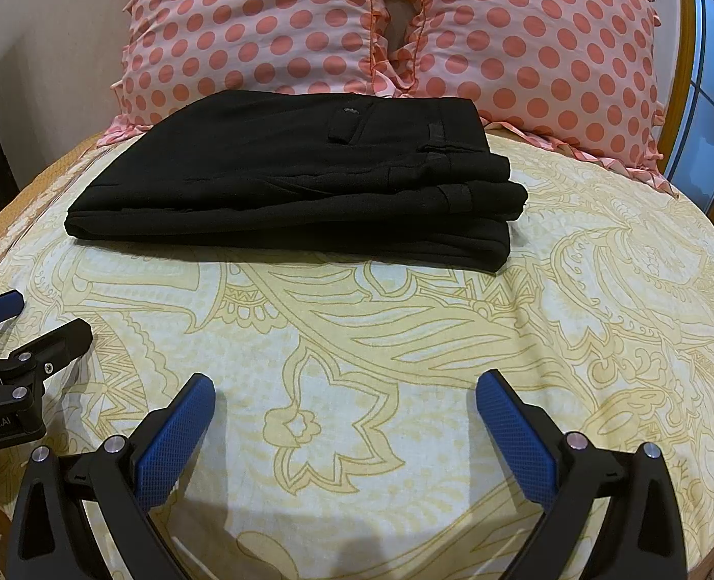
Is the spot at pixel (435, 295) more remote from the camera than the spot at pixel (387, 151)? (yes/no)

no

Looking at this photo, is the spot at pixel (565, 116) or the spot at pixel (444, 480) farther from where the picture was taken?

spot at pixel (565, 116)

Along the viewing direction, how far away is the spot at pixel (484, 84)? I need it in centimeters. Leave out the unit.

29.2

How much farther off is the spot at pixel (464, 78) than the spot at pixel (260, 372)? I need it in centimeters. Leave out the unit.

18.0

